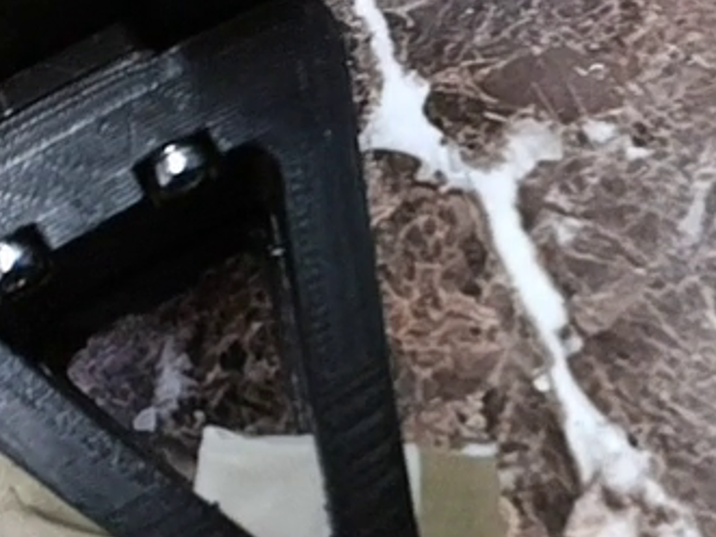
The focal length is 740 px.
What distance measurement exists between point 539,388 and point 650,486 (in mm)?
22

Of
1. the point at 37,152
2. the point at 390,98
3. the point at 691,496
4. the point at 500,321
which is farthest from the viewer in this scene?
the point at 390,98

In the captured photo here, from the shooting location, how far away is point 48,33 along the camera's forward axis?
2.85 inches

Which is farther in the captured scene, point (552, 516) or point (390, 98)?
point (390, 98)

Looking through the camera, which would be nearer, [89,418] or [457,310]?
[89,418]

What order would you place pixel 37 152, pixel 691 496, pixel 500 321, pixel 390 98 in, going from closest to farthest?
pixel 37 152 → pixel 691 496 → pixel 500 321 → pixel 390 98

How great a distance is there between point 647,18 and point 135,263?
99 mm

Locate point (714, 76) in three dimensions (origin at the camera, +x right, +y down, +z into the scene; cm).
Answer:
(6.1, -3.4, 11.5)

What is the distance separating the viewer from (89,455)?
7.1 centimetres

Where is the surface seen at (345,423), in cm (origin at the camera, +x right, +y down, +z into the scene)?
(-0.1, 1.7, 8.0)

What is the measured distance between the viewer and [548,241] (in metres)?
0.117

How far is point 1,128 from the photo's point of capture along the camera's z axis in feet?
0.232

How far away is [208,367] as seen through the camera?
0.448ft

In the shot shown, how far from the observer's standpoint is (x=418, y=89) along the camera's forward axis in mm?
140

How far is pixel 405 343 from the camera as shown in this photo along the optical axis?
0.121 m

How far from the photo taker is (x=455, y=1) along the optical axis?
145 millimetres

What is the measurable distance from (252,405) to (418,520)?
5.1 centimetres

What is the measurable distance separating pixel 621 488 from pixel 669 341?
0.023 metres

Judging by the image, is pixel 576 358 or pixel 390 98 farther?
pixel 390 98

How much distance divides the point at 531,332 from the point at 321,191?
48 millimetres

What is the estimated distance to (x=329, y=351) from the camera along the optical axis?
3.14 inches

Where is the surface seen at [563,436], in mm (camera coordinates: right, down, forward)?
(30, 24, 104)

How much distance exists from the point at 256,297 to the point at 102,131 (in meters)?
0.068
